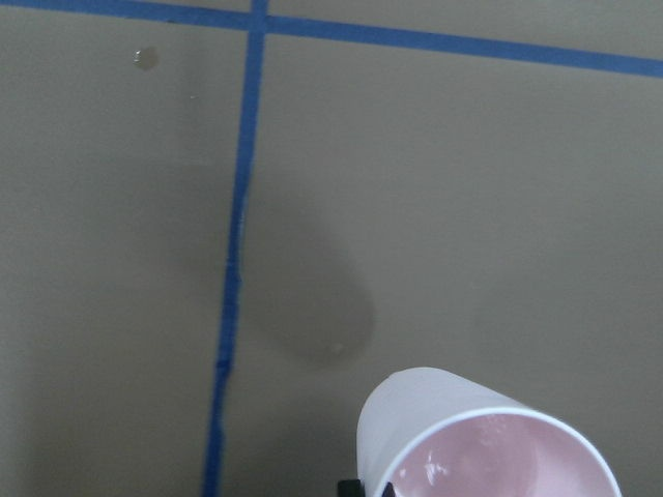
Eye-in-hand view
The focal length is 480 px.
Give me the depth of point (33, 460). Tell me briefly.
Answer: About 28.2 centimeters from the camera.
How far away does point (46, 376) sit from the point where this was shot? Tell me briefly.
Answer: Roughly 27.9 centimeters from the viewpoint.
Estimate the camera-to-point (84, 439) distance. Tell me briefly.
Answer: It's 28.2 centimeters away.
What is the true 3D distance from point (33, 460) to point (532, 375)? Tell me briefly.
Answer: Just about 30.1 centimeters.
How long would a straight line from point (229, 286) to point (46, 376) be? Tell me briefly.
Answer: Roughly 11.9 centimeters in a straight line.
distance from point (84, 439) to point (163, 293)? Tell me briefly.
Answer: I get 9.8 centimeters.
